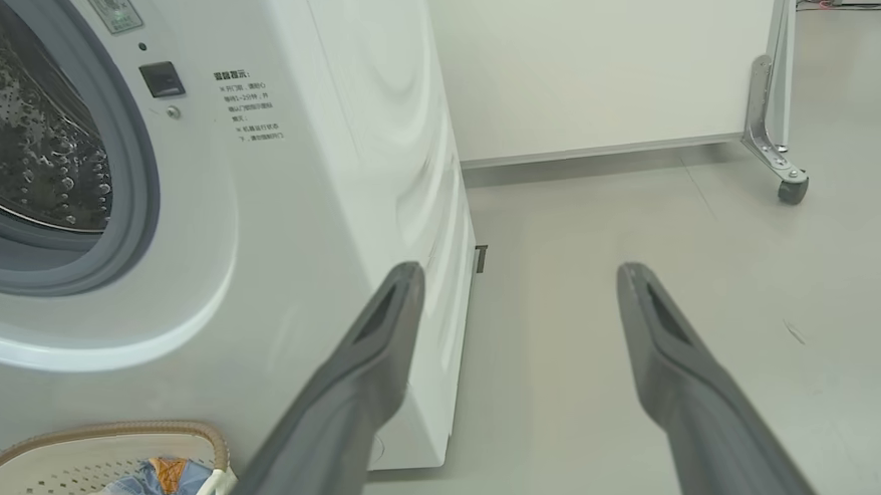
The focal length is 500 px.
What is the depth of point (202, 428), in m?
0.480
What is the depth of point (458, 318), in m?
0.703
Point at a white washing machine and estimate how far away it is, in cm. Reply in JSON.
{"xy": [161, 171], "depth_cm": 35.1}
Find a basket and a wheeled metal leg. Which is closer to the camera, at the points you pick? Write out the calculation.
Basket: pixel (62, 465), depth ≈ 50.1 cm
Wheeled metal leg: pixel (794, 186), depth ≈ 88.0 cm
Comparison: 50.1 < 88.0
Closer: basket
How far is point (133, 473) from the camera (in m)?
0.514
